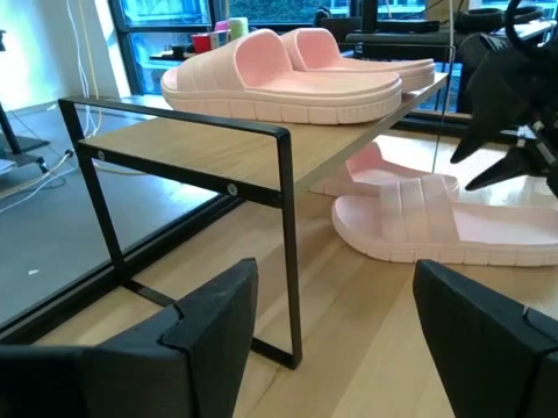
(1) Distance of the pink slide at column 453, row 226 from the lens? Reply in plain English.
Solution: About 0.357 m.
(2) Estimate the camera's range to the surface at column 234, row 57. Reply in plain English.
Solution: The surface at column 234, row 57 sits about 0.304 m away.
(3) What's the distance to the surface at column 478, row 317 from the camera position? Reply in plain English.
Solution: 0.072 m or so.
